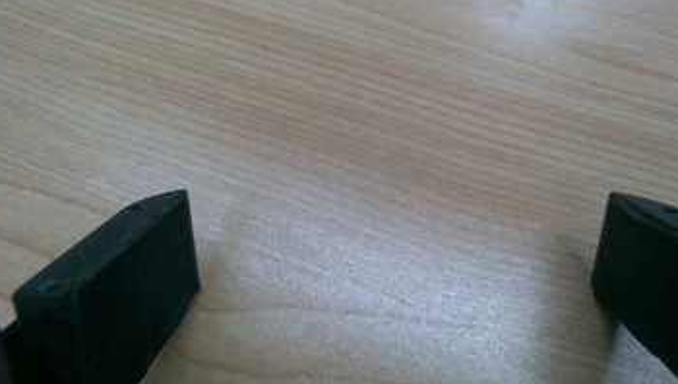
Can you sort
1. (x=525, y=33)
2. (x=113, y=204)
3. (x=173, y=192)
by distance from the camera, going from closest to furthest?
1. (x=173, y=192)
2. (x=113, y=204)
3. (x=525, y=33)

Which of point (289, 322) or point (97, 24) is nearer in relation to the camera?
point (289, 322)

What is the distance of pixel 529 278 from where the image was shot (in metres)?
0.096

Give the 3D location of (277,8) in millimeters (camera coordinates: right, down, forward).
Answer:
(-20, -60, 137)

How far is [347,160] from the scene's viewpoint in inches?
4.39

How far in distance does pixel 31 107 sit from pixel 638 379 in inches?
6.63

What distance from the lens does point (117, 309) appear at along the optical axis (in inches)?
2.50

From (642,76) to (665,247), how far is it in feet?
0.255

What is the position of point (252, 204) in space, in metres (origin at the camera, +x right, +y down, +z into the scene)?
(-0.021, 0.003, 0.107)

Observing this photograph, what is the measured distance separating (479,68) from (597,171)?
44 mm

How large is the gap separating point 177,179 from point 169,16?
6.1cm

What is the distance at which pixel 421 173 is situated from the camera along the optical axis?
0.357 feet

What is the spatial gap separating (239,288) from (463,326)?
2.01 inches

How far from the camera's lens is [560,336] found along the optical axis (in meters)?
0.091

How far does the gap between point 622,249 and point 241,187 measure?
8.5 centimetres

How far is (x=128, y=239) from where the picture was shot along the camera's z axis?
0.066 metres

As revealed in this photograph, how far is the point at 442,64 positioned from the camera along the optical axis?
0.124 meters

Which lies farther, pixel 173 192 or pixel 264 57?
pixel 264 57

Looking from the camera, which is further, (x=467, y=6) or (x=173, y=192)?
(x=467, y=6)

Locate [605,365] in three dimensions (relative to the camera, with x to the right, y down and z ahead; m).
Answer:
(0.058, 0.037, 0.089)

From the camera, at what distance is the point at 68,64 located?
0.425ft

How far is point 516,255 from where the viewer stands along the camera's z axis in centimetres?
9.9

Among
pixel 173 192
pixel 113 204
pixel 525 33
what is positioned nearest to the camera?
pixel 173 192
